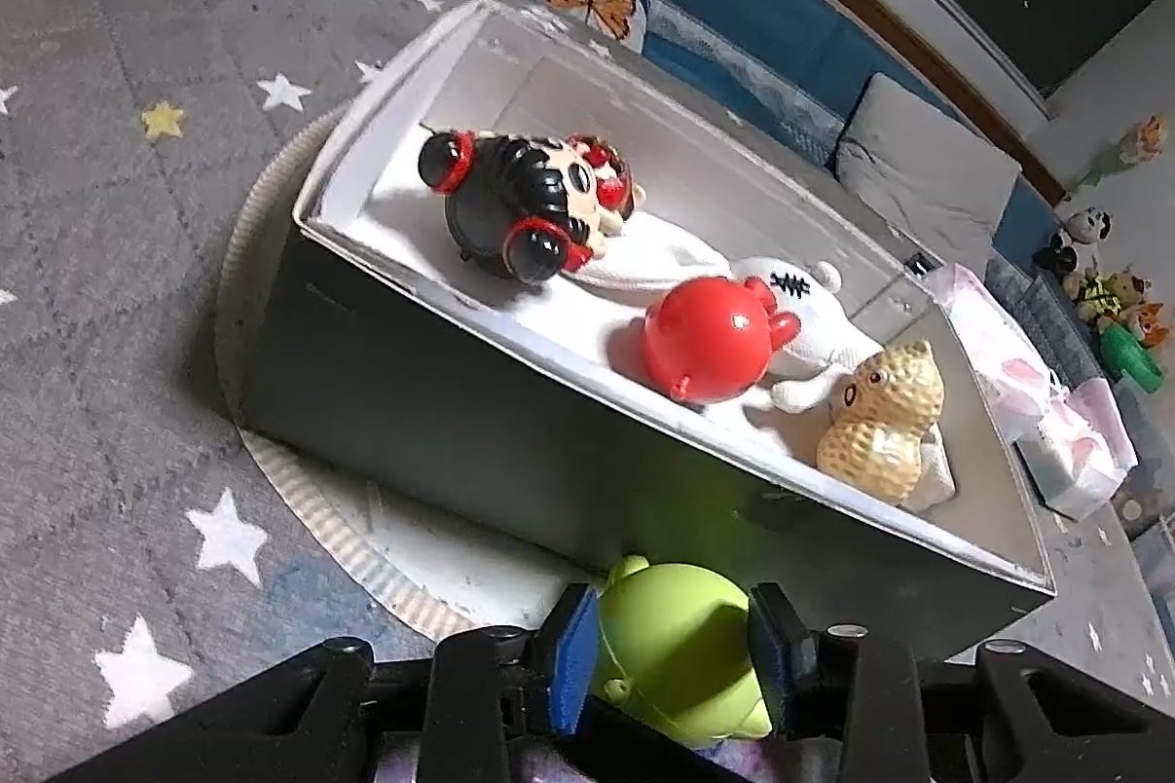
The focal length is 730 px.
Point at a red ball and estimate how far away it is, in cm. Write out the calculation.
Location: (715, 334)
Edge pixels: (670, 292), (755, 382)
Span in pixels = sqrt((755 - 670)^2 + (382 - 292)^2) = 124 px
Real span ≈ 4.6 cm
Distance = focal length * real span / span in pixels = 730 * 4.6 / 124 = 27.1 cm
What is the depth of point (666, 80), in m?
0.538
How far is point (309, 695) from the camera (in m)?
0.081
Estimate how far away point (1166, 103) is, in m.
2.129
